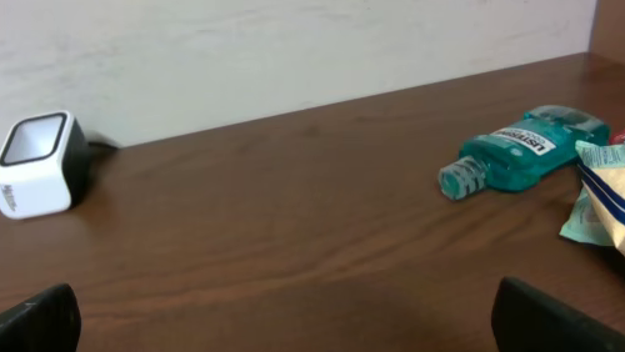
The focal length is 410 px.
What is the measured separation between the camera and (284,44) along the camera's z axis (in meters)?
0.554

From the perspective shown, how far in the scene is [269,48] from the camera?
1.812 ft

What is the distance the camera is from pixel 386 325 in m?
0.277

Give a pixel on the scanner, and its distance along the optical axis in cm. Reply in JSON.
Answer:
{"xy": [39, 165], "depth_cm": 43.0}

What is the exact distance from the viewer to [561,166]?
391 mm

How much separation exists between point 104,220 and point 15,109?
25.8cm

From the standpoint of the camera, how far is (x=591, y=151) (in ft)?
1.226

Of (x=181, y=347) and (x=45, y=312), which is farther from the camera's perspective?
(x=181, y=347)

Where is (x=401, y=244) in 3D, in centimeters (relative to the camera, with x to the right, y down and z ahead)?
(7.3, 5.6, 34.1)

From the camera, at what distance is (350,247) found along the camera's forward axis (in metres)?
0.346

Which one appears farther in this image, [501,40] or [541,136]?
[501,40]

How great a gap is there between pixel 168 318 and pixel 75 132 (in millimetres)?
313

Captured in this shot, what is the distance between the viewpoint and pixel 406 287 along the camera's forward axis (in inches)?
11.89

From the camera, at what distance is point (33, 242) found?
1.347 ft

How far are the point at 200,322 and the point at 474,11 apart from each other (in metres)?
0.534

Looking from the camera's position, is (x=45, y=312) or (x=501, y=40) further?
(x=501, y=40)

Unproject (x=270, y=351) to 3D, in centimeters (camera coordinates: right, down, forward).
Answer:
(-2.8, 11.8, 27.0)

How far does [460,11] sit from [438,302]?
1.441 ft
